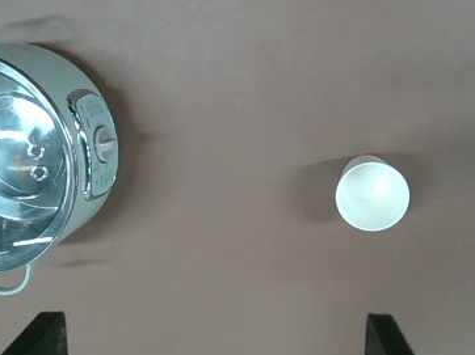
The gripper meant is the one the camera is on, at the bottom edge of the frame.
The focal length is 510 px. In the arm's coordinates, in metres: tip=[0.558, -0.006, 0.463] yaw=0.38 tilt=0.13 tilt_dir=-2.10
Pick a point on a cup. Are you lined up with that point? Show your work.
Cup: pixel (373, 193)
Spot straight below the gripper: (280, 135)
Offset right in the image: about 0.102 m
Offset up in the image: about -0.053 m
Image right, in the arm's axes = (cos(yaw), sin(yaw)) = (cos(0.38), sin(0.38)) = (0.929, 0.371)
Image up, in the arm's axes = (-sin(yaw), cos(yaw)) = (-0.371, 0.929)
Move = offset right * image right + offset up * image up = 0.102 * (0.929, 0.371) + (-0.053) * (-0.371, 0.929) = (0.114, -0.011) m
Target = tip + move = (0.558, -0.006) + (0.114, -0.011) = (0.672, -0.017) m
Length of the move = sqrt(0.114^2 + (-0.011)^2) = 0.115 m
Lined up (within 0.02 m)? 0.115 >= 0.02, so no
